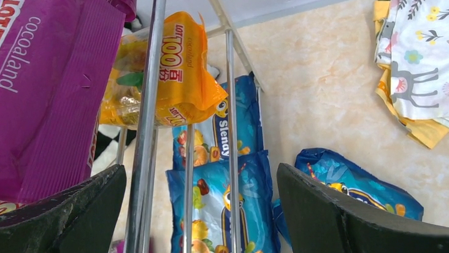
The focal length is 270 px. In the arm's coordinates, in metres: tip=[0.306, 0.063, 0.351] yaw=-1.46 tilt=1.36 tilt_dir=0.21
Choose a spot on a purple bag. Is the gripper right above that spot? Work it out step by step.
Purple bag: pixel (31, 54)
Where the gripper would land: (290, 231)
Error right in the picture ≈ -0.053 m
Error up in the picture ≈ 0.038 m
Picture right, in the arm's axes = (cos(yaw), sin(yaw)) = (cos(-1.46), sin(-1.46)) = (0.111, -0.994)
Picture up, in the arm's axes = (-sin(yaw), cos(yaw)) = (0.994, 0.111)
Move = error right * picture right + error up * picture up = -0.053 * (0.111, -0.994) + 0.038 * (0.994, 0.111) = (0.032, 0.057) m
New position = tip + move = (0.306, 0.063) + (0.032, 0.057) = (0.338, 0.120) m
Length of the move = sqrt(0.032^2 + 0.057^2) = 0.065 m
Lined up (within 0.02 m)? 0.065 >= 0.02, so no
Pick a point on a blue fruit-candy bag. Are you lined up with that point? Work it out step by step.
Blue fruit-candy bag: pixel (210, 225)
Where the gripper would land: (290, 231)
Error right in the picture ≈ -0.111 m
Error up in the picture ≈ 0.006 m
Picture right, in the arm's axes = (cos(yaw), sin(yaw)) = (cos(-1.46), sin(-1.46)) = (0.111, -0.994)
Picture up, in the arm's axes = (-sin(yaw), cos(yaw)) = (0.994, 0.111)
Move = error right * picture right + error up * picture up = -0.111 * (0.111, -0.994) + 0.006 * (0.994, 0.111) = (-0.006, 0.111) m
New position = tip + move = (0.306, 0.063) + (-0.006, 0.111) = (0.300, 0.174) m
Length of the move = sqrt((-0.006)^2 + 0.111^2) = 0.111 m
Lined up (within 0.02 m)? 0.111 >= 0.02, so no
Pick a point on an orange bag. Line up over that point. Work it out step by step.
Orange bag: pixel (191, 93)
Where the gripper would land: (290, 231)
Error right in the picture ≈ -0.052 m
Error up in the picture ≈ 0.117 m
Picture right, in the arm's axes = (cos(yaw), sin(yaw)) = (cos(-1.46), sin(-1.46)) = (0.111, -0.994)
Picture up, in the arm's axes = (-sin(yaw), cos(yaw)) = (0.994, 0.111)
Move = error right * picture right + error up * picture up = -0.052 * (0.111, -0.994) + 0.117 * (0.994, 0.111) = (0.111, 0.065) m
New position = tip + move = (0.306, 0.063) + (0.111, 0.065) = (0.417, 0.128) m
Length of the move = sqrt(0.111^2 + 0.065^2) = 0.129 m
Lined up already (within 0.02 m)? 0.129 >= 0.02, so no
